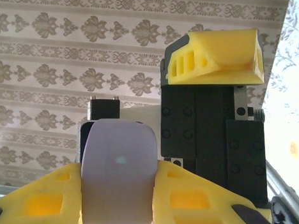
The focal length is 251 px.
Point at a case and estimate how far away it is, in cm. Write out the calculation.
Pixel: (117, 178)
Endpoints: (81, 176), (155, 176)
Span in pixels = 155 − 81 = 74 px
Physical span ≈ 2.4 cm
Distance from the camera = focal length × physical span / span in pixels = 251 × 2.4 / 74 = 8.1 cm
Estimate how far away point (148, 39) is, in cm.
65.7
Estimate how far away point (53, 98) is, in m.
0.73
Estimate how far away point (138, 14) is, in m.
0.64
